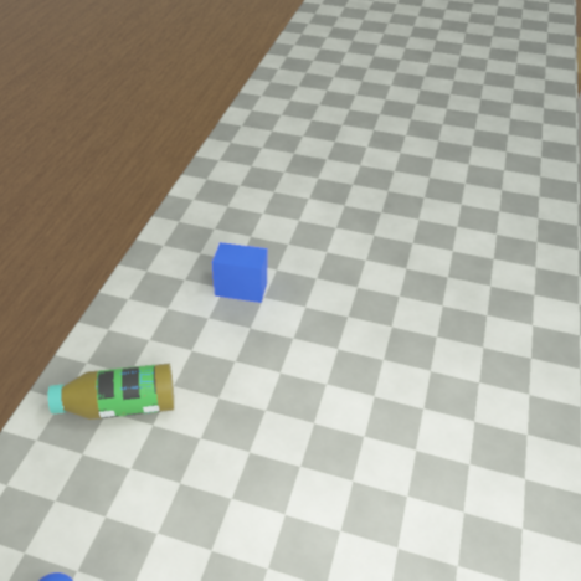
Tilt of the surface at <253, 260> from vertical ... 90 degrees
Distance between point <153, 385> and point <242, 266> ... 19.0cm
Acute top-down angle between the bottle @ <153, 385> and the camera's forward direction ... 79 degrees
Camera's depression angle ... 45 degrees
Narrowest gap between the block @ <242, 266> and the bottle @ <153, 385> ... 14.1cm
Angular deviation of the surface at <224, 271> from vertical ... 1 degree
